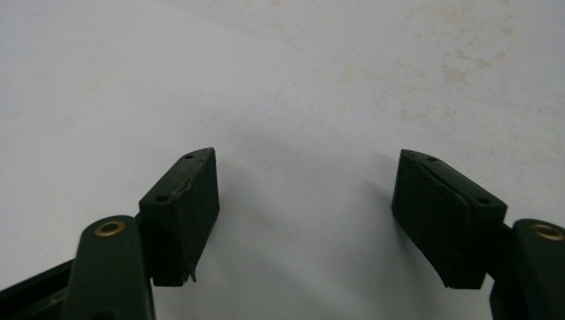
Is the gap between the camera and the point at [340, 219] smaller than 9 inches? Yep.
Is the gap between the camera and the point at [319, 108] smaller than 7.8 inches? Yep.
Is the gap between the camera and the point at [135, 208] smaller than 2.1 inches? Nope.
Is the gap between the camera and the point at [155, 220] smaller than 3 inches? Yep.
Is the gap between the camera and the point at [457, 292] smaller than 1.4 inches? Nope.
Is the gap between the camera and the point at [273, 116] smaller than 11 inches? Yep.
